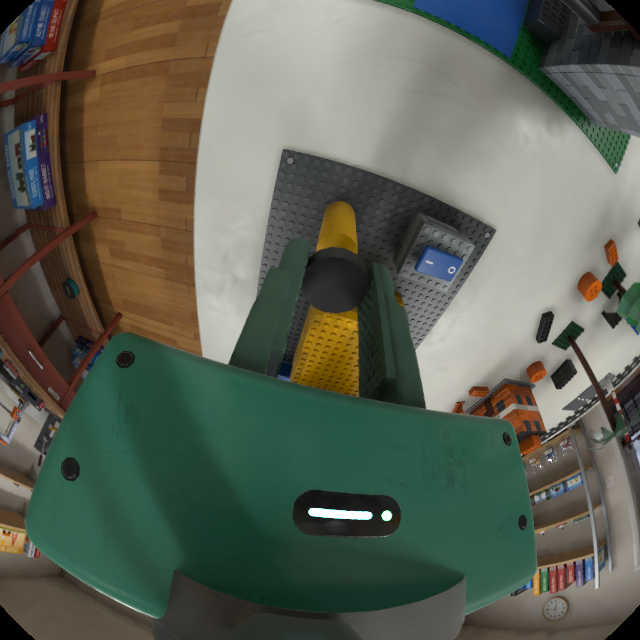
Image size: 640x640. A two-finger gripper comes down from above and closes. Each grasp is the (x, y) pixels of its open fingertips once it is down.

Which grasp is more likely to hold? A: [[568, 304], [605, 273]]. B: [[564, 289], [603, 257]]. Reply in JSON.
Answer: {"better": "A", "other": "slips"}

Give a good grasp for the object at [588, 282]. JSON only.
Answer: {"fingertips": [[574, 299], [598, 268]]}

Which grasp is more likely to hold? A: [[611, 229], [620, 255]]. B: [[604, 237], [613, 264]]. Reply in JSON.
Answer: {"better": "B", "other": "slips"}

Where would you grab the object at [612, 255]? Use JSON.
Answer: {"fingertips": [[600, 260], [617, 243]]}

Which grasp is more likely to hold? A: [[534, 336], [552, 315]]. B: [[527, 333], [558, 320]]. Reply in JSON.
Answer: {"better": "B", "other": "finger_hits_object"}

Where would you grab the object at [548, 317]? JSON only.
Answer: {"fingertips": [[532, 329], [554, 323]]}

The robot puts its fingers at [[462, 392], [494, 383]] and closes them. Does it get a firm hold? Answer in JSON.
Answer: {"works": false, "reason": "blocked"}

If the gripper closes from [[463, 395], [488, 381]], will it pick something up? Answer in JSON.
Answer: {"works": false, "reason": "blocked"}

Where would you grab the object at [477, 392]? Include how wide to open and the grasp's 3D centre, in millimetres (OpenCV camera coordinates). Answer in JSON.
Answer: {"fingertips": [[467, 399], [486, 379]], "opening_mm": 58, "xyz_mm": [246, 110, 344]}

